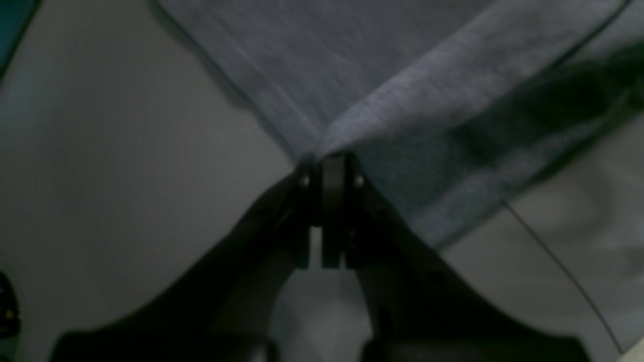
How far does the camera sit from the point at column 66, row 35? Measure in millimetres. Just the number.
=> 281
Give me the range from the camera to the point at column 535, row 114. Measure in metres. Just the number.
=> 0.132
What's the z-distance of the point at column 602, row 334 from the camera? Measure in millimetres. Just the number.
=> 129
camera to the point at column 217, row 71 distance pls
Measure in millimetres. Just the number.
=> 208
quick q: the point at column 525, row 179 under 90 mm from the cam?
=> No
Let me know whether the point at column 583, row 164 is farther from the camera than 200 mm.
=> No
